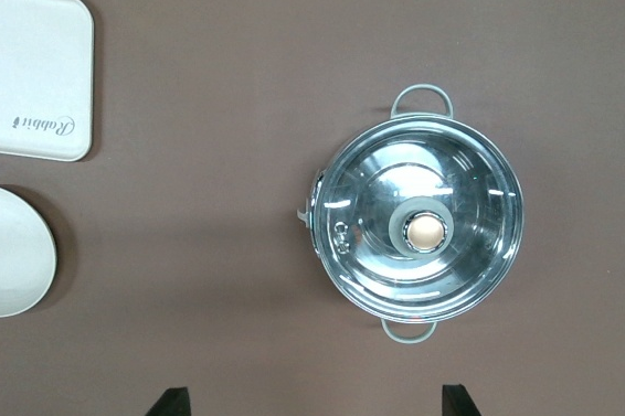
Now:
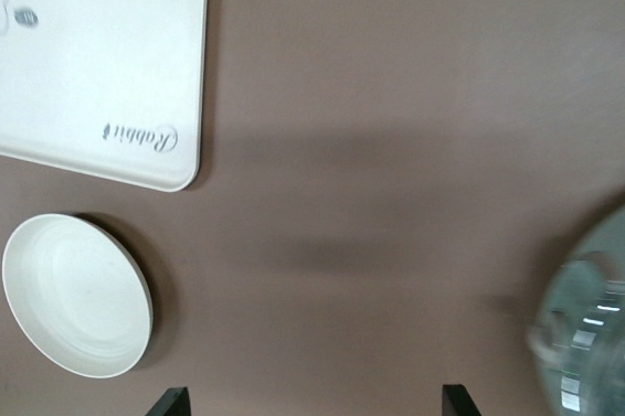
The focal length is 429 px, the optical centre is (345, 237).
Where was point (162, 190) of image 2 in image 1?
[62, 160]
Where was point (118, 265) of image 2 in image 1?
[25, 223]
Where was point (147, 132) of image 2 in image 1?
[50, 122]
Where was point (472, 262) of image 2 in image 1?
[275, 191]
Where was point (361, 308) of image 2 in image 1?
[211, 231]
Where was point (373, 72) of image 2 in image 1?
[205, 80]
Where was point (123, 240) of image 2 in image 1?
[29, 204]
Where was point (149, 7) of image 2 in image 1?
[51, 38]
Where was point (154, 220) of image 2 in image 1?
[55, 186]
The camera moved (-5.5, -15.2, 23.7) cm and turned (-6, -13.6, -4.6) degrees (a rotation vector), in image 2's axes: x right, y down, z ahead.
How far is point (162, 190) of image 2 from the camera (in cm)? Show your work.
In image 1: (62, 160)
Lens distortion: small
With the camera's turn undone = (62, 160) rotated by (6, 13.6, 4.6) degrees = (193, 107)
Disparity in y = 107 − 190 = -83 px
Pixels from centre = 107 − 237 = -130 px
Depth = (focal length × move down − pixels from centre × move ahead) / disparity = (429 × (-15.2) − (-130) × 23.7) / (-83) = (-6520.8 − (-3081)) / (-83) = -3439.8 / (-83) = 41.4 cm
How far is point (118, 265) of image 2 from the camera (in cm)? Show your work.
In image 1: (25, 223)
Lens distortion: small
With the camera's turn undone = (25, 223) rotated by (6, 13.6, 4.6) degrees = (163, 163)
Disparity in y = 163 − 265 = -102 px
Pixels from centre = 163 − 237 = -74 px
Depth = (focal length × move down − pixels from centre × move ahead) / disparity = (429 × (-15.2) − (-74) × 23.7) / (-102) = (-6520.8 − (-1753.8)) / (-102) = -4767 / (-102) = 46.7 cm
